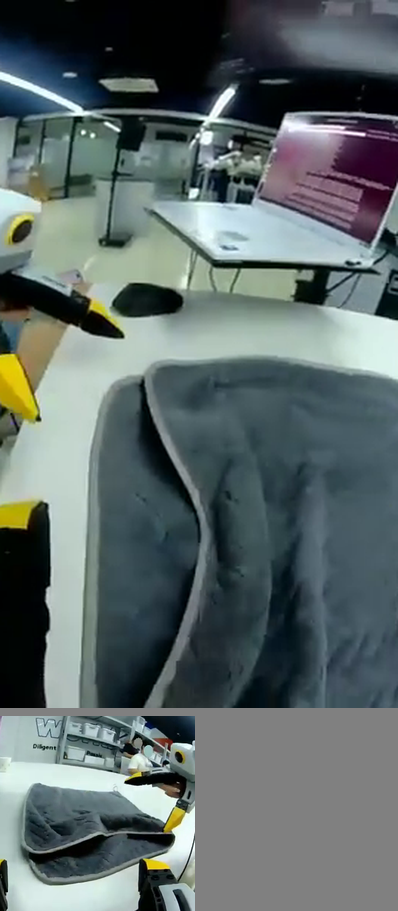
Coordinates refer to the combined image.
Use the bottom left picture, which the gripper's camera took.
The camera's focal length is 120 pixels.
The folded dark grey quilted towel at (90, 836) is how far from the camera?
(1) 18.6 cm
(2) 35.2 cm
1

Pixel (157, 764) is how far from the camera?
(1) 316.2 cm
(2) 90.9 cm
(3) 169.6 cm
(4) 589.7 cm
1

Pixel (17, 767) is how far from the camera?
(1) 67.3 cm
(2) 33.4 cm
1

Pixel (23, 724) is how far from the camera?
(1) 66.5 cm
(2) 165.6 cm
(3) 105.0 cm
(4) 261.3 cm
2

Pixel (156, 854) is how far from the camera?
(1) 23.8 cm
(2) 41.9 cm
1

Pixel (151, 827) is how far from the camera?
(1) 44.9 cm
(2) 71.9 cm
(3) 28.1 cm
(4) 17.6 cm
3

